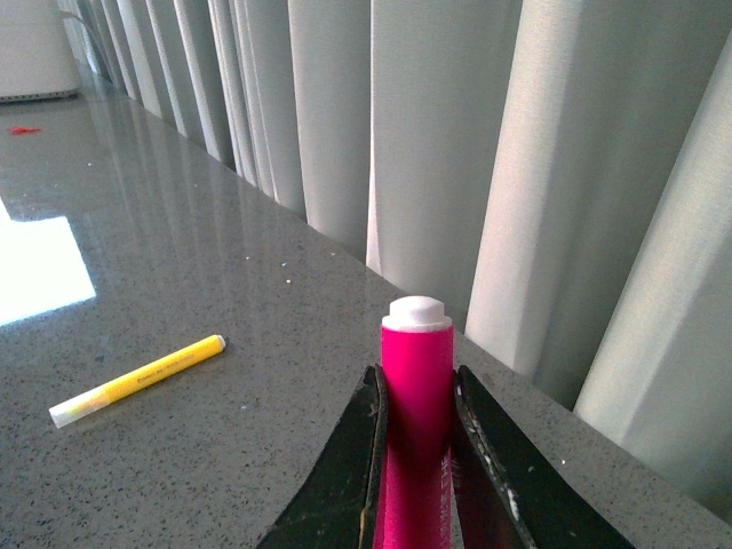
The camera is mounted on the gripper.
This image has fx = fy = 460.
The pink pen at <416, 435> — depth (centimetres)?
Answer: Maybe 8.9cm.
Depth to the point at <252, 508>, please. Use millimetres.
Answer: 274mm.
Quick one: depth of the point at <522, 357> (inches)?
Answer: It's roughly 15.8in from the lens.
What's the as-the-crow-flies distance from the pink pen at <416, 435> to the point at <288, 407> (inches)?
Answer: They're about 10.6in apart.
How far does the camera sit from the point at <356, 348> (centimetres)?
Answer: It's about 39.9cm away.
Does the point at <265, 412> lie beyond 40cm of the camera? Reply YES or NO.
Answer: NO
